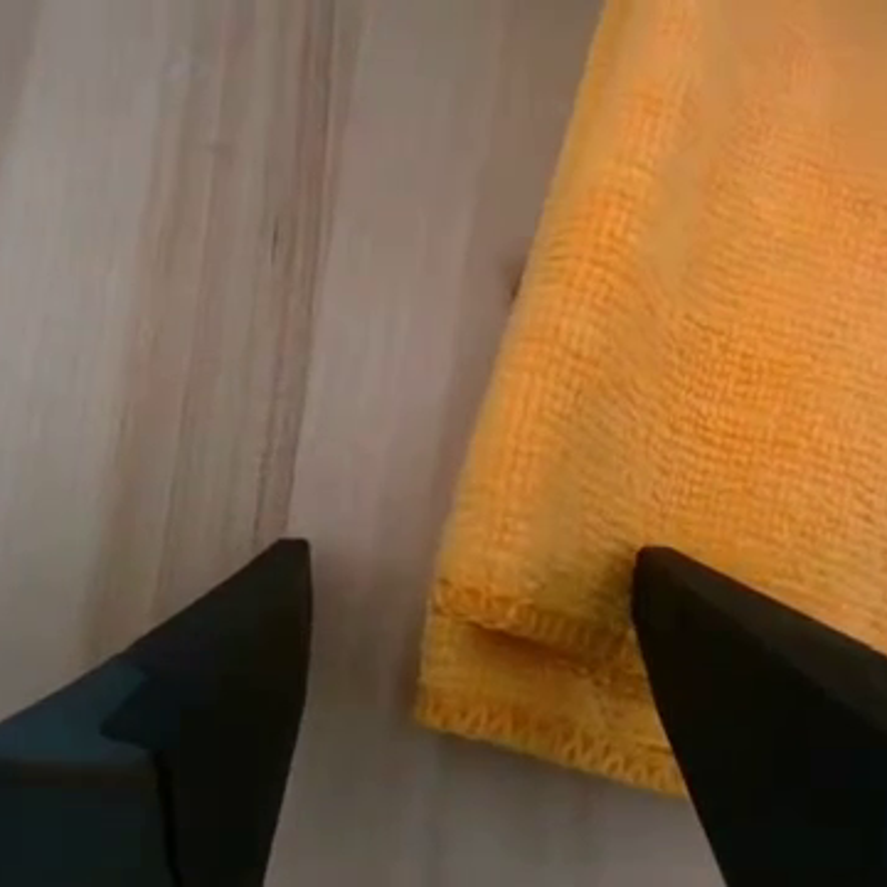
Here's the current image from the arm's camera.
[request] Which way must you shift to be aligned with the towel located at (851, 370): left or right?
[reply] right
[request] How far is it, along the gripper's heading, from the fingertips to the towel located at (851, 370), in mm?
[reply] ~25 mm
